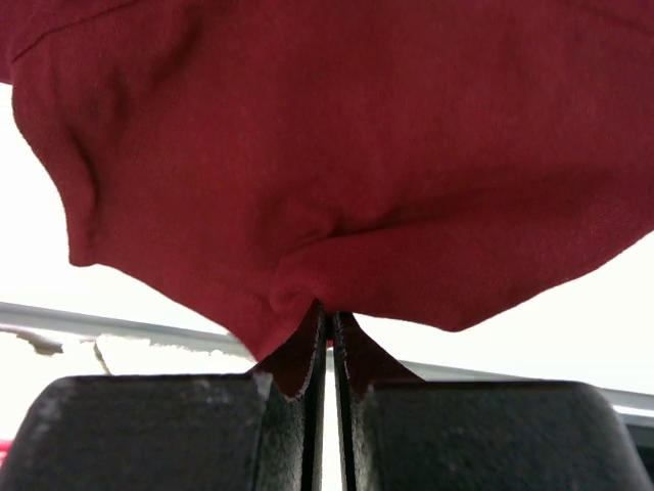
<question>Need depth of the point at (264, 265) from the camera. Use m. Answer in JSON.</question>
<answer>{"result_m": 0.169}</answer>
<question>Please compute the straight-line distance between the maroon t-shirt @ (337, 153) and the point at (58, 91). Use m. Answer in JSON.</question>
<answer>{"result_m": 0.097}</answer>
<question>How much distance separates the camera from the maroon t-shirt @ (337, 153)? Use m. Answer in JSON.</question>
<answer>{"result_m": 0.143}</answer>
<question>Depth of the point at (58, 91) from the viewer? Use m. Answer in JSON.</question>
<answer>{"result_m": 0.135}</answer>
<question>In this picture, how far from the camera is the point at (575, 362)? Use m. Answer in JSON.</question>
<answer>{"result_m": 0.176}</answer>
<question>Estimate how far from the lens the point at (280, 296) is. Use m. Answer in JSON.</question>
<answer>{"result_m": 0.168}</answer>
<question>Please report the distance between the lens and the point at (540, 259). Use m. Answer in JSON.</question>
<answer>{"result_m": 0.140}</answer>
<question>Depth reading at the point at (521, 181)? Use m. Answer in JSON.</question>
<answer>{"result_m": 0.136}</answer>
